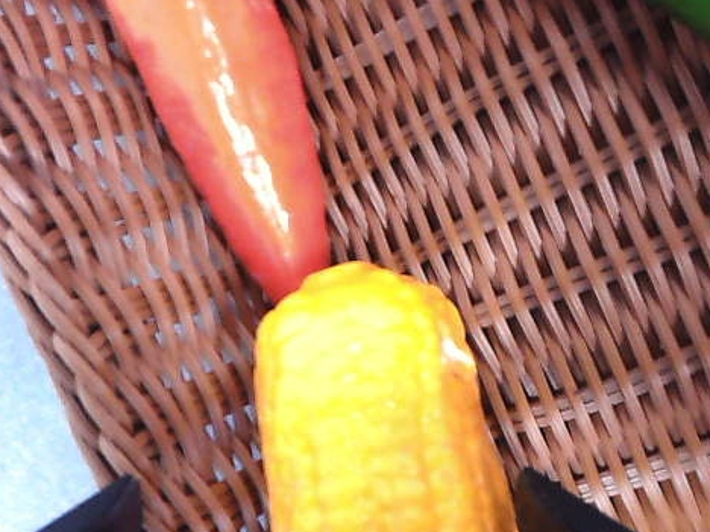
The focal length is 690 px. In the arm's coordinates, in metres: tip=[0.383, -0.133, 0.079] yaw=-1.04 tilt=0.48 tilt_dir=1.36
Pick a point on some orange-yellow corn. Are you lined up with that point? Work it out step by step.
Orange-yellow corn: at (389, 508)
Where the gripper would land: (337, 490)
Gap right in the image ≈ 0.012 m
Gap up in the image ≈ 0.000 m
Image right, in the arm's axes = (cos(yaw), sin(yaw)) = (cos(-1.04), sin(-1.04)) = (0.506, -0.862)
Image up, in the arm's axes = (-sin(yaw), cos(yaw)) = (0.862, 0.506)
Move = gap right × image right + gap up × image up = 0.012 × (0.506, -0.862) + 0.000 × (0.862, 0.506) = (0.006, -0.010) m
Target = tip + move = (0.383, -0.133) + (0.006, -0.010) = (0.389, -0.143) m
Length of the move = √(0.006² + (-0.010)²) = 0.012 m
Lined up (within 0.02 m)? 0.012 < 0.02, so yes
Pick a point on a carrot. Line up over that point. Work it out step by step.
Carrot: at (231, 112)
Where the gripper would land: (337, 490)
Gap right in the image ≈ -0.024 m
Gap up in the image ≈ 0.071 m
Image right, in the arm's axes = (cos(yaw), sin(yaw)) = (cos(-1.04), sin(-1.04)) = (0.506, -0.862)
Image up, in the arm's axes = (-sin(yaw), cos(yaw)) = (0.862, 0.506)
Move = gap right × image right + gap up × image up = -0.024 × (0.506, -0.862) + 0.071 × (0.862, 0.506) = (0.049, 0.057) m
Target = tip + move = (0.383, -0.133) + (0.049, 0.057) = (0.432, -0.076) m
Length of the move = √(0.049² + 0.057²) = 0.075 m
Lined up before moving (within 0.02 m)? 0.075 ≥ 0.02, so no
